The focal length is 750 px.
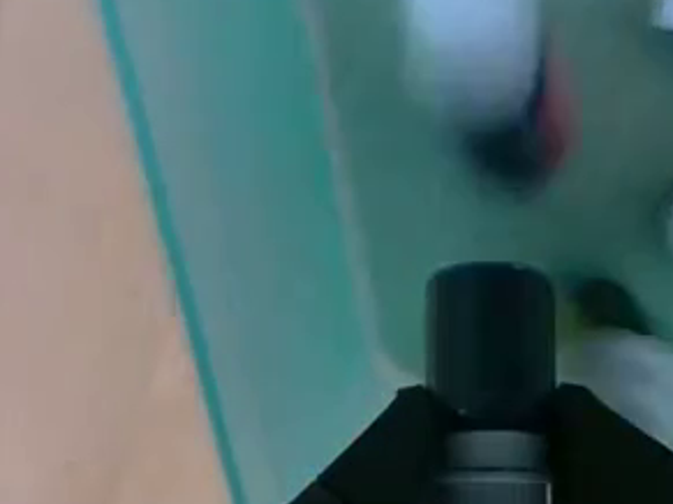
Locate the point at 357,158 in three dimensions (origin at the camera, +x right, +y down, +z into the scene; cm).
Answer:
(0.4, -1.7, 13.5)

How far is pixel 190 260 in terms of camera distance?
146 mm

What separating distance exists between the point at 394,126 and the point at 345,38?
0.017 metres

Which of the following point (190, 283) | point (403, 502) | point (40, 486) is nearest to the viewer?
point (403, 502)

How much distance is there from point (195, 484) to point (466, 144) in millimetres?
93

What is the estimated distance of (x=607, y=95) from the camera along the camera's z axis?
12.6 centimetres

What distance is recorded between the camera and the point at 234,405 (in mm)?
156

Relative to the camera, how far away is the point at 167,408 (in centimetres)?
15.8

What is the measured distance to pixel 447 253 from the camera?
13.9 cm

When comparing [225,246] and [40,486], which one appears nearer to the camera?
[225,246]

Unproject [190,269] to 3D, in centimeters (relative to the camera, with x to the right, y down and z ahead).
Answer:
(-2.8, 0.4, 14.7)

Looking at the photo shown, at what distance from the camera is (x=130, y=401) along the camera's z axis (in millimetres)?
159

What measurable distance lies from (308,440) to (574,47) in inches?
3.65

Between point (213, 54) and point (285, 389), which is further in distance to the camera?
point (285, 389)

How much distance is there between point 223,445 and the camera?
0.160 metres

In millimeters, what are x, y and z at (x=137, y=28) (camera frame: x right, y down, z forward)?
(-33, -38, 133)

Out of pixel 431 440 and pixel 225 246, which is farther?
pixel 225 246

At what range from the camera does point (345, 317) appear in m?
0.146

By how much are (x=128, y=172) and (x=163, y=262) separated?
0.018 m

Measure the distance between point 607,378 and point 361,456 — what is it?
7.1cm

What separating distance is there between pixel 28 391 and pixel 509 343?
4.35 inches

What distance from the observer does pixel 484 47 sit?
126 millimetres

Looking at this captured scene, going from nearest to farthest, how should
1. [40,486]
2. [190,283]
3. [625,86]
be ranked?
[625,86], [190,283], [40,486]
